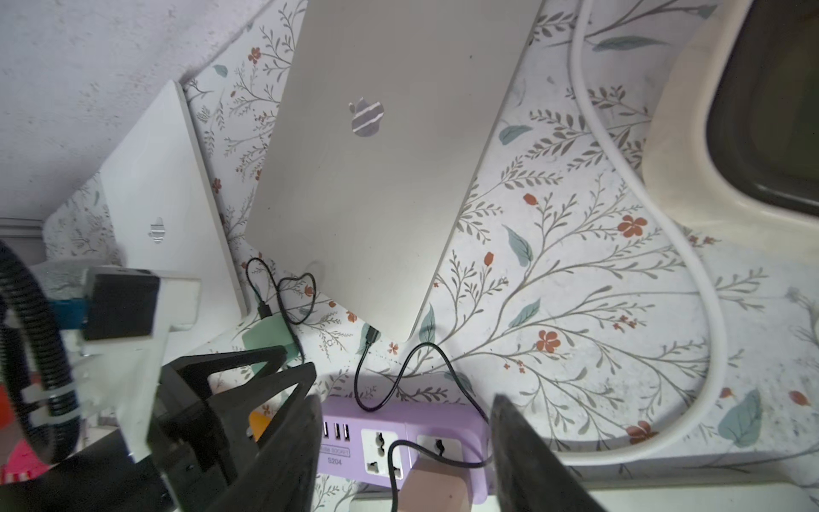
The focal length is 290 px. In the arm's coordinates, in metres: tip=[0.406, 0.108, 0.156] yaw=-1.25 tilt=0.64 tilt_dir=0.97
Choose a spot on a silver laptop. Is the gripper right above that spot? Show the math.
Silver laptop: at (402, 71)
Where the gripper would land: (483, 326)
Gap right in the picture ≈ -0.062 m
Gap up in the picture ≈ 0.194 m
Picture right, in the arm's axes = (cos(yaw), sin(yaw)) = (cos(-1.25), sin(-1.25)) = (0.315, -0.949)
Picture up, in the arm's axes = (-sin(yaw), cos(yaw)) = (0.949, 0.315)
Move = gap right * picture right + gap up * picture up = -0.062 * (0.315, -0.949) + 0.194 * (0.949, 0.315) = (0.165, 0.120) m
Goal = tip + move = (0.406, 0.108) + (0.165, 0.120) = (0.571, 0.228) m
Length of the move = sqrt(0.165^2 + 0.120^2) = 0.204 m
Lined up (within 0.02 m)? 0.204 >= 0.02, so no
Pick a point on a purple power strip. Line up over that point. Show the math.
Purple power strip: at (410, 420)
Where the gripper would land: (483, 326)
Gap right in the picture ≈ -0.052 m
Gap up in the picture ≈ -0.069 m
Picture right, in the arm's axes = (cos(yaw), sin(yaw)) = (cos(-1.25), sin(-1.25)) = (0.315, -0.949)
Picture up, in the arm's axes = (-sin(yaw), cos(yaw)) = (0.949, 0.315)
Move = gap right * picture right + gap up * picture up = -0.052 * (0.315, -0.949) + (-0.069) * (0.949, 0.315) = (-0.082, 0.028) m
Goal = tip + move = (0.406, 0.108) + (-0.082, 0.028) = (0.324, 0.136) m
Length of the move = sqrt((-0.082)^2 + 0.028^2) = 0.087 m
Lined up before the move (within 0.02 m)? 0.087 >= 0.02, so no
